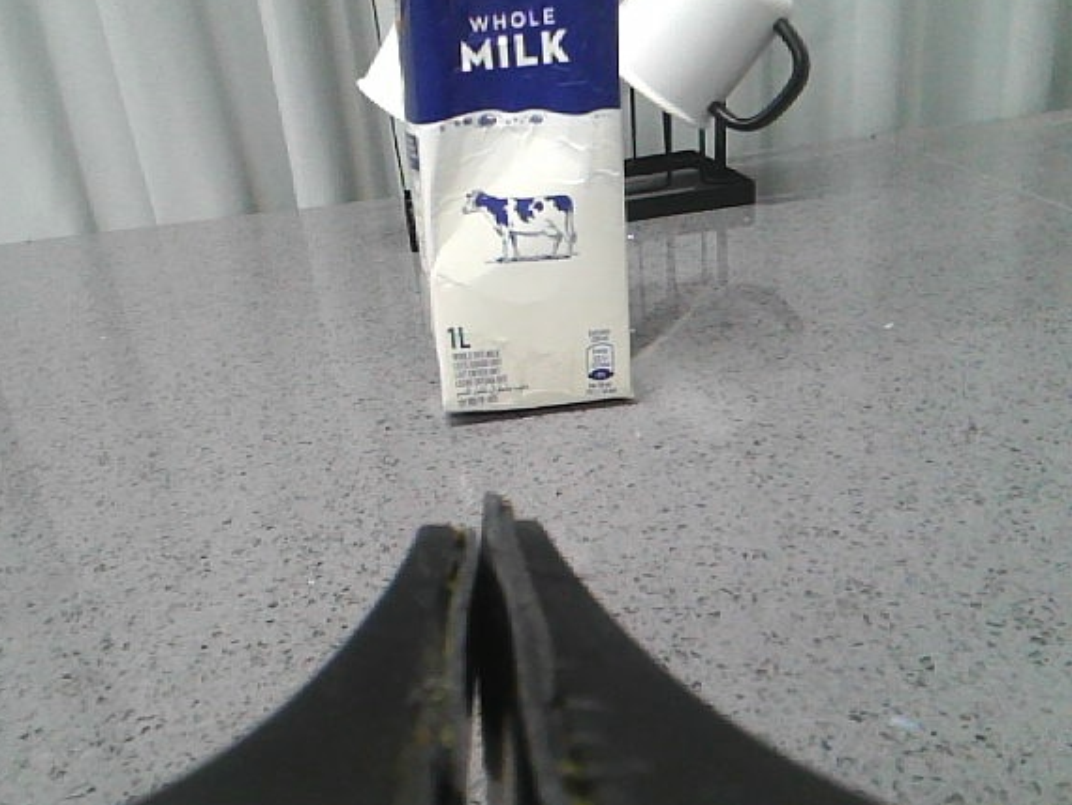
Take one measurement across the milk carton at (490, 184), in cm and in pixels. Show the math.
Physical size ≈ 7.2 cm
Endpoints: (414, 187), (621, 179)
Size in pixels = √((621 − 414)² + (187 − 179)²) = 207 px
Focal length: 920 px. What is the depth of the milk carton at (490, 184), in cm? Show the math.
Distance from the camera = focal length × physical size / size in pixels = 920 × 7.2 / 207 = 32.0 cm
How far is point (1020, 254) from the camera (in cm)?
46.0
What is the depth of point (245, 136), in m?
0.756
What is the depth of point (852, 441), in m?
0.310
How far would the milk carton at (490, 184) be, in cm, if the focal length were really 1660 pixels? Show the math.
Distance from the camera = focal length × physical size / size in pixels = 1660 × 7.2 / 207 = 57.7 cm
